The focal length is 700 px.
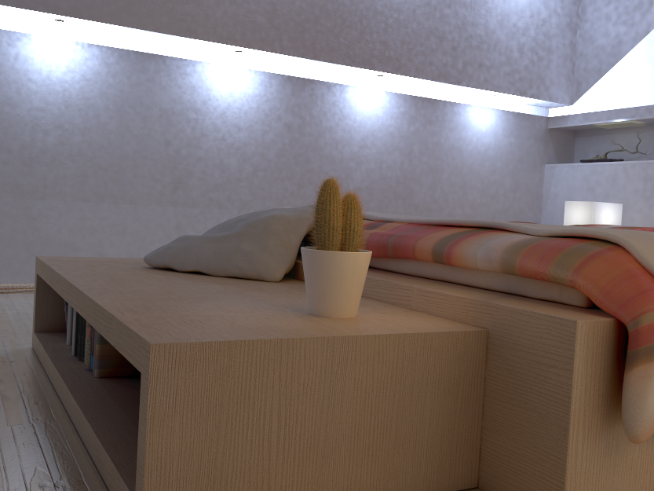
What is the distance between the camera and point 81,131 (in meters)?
3.64

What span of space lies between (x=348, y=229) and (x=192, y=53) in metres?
2.82

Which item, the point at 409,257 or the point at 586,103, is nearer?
the point at 409,257

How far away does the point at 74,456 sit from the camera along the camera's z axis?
1.38 metres

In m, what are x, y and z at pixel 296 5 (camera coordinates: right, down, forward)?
(-0.17, -1.36, 3.93)

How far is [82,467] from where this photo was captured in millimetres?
1330

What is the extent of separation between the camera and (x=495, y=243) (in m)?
1.48

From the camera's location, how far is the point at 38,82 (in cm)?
352

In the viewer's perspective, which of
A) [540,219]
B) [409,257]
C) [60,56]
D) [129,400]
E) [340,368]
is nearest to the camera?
[340,368]

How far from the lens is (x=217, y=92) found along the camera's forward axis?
3.97 m

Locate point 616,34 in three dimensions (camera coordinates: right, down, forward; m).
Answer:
(1.97, -1.43, 4.70)

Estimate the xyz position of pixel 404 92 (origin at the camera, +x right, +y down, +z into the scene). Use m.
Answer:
(0.51, -1.01, 4.58)

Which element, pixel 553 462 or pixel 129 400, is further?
pixel 129 400

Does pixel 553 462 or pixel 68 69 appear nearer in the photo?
pixel 553 462

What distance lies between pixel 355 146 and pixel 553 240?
3104 millimetres

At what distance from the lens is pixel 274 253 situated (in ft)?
6.46

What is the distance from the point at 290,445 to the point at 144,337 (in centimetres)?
30

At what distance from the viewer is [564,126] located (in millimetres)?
5082

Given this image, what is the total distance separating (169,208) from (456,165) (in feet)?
6.70

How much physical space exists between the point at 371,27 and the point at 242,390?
3468mm

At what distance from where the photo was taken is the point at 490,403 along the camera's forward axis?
4.31 ft

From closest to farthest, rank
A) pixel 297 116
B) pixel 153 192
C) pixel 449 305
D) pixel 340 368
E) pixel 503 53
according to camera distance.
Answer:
1. pixel 340 368
2. pixel 449 305
3. pixel 153 192
4. pixel 297 116
5. pixel 503 53

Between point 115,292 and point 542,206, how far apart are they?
4274mm
